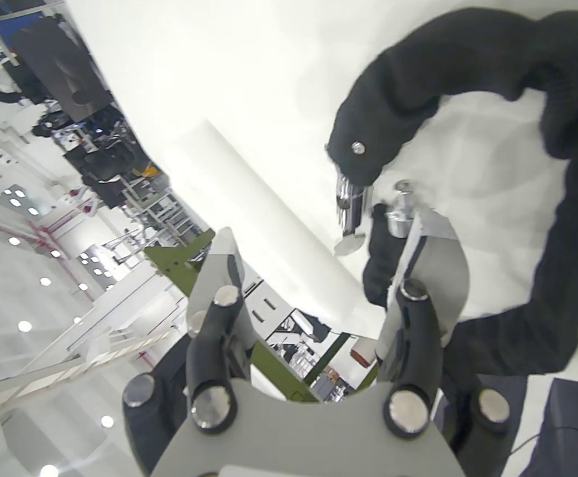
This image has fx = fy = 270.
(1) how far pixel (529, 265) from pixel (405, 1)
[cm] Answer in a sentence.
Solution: The real-world distance between pixel (529, 265) and pixel (405, 1) is approximately 12.2 cm.
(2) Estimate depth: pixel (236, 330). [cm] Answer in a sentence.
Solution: The estimated depth of pixel (236, 330) from the camera is 8.5 cm.
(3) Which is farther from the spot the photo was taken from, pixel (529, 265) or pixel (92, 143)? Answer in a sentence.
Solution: Of pixel (529, 265) and pixel (92, 143), the camera is farther from pixel (92, 143).
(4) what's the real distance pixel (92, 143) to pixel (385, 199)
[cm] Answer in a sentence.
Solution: Pixel (92, 143) and pixel (385, 199) sit about 500.0 cm from each other.
